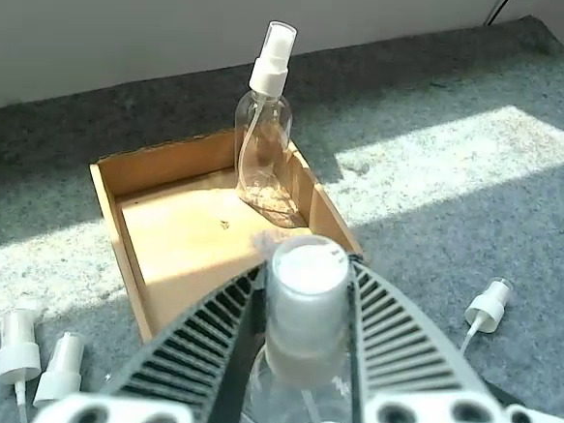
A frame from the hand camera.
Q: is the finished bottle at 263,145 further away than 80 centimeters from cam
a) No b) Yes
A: a
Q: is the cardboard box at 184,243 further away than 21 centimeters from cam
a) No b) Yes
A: b
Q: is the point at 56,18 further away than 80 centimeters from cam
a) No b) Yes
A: a
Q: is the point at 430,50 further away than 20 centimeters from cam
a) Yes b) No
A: a
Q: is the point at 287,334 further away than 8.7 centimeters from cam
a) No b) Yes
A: b
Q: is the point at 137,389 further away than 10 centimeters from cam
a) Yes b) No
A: b
